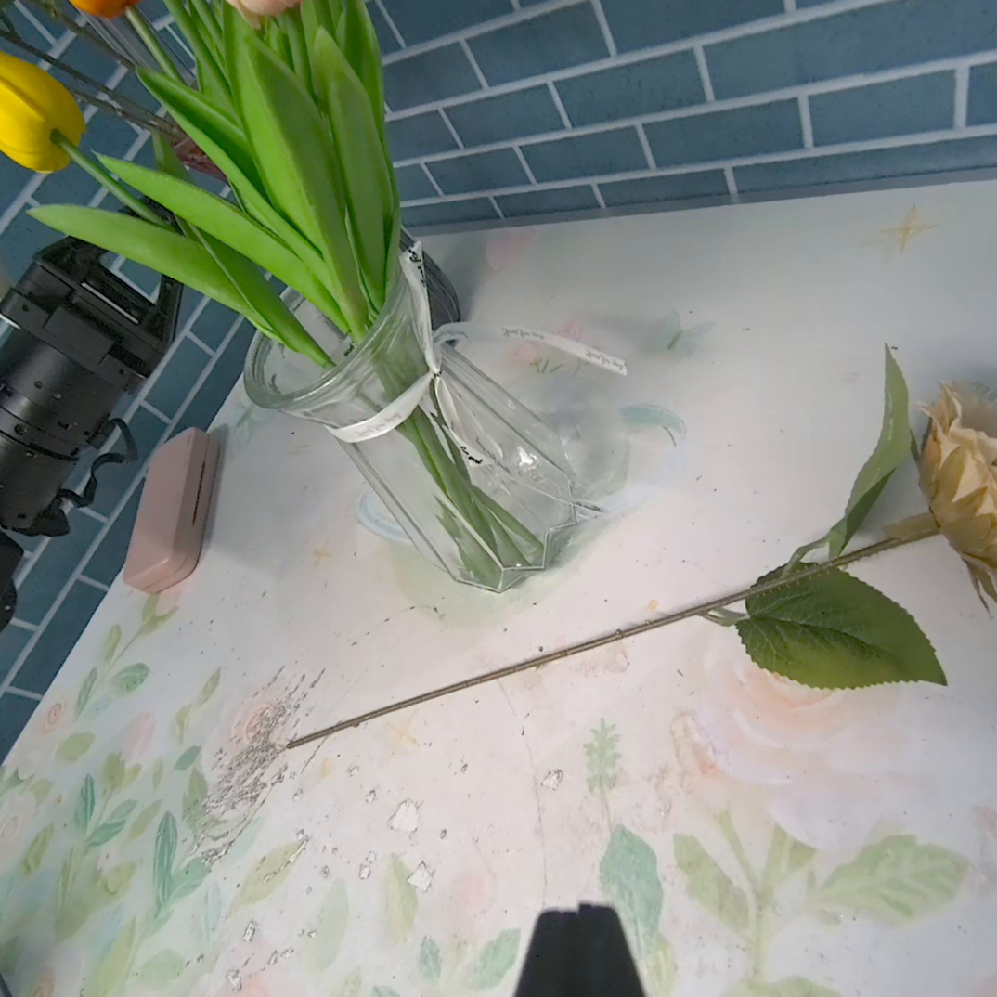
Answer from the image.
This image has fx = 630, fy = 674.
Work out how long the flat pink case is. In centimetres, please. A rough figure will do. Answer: Approx. 16 cm
